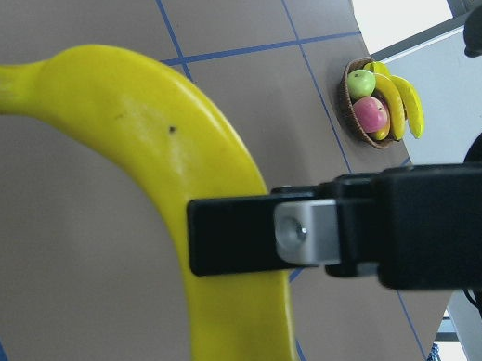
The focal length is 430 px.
To reach the banana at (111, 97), the green apple at (359, 79) would have to move horizontally in the image, toward the left.
To get the red apple at (370, 110) to the position of the green apple at (359, 79), move it in camera terms 17 mm to the left, 77 mm up and 19 mm forward.
the banana is the destination; in depth from the camera, the green apple at (359, 79) goes closer
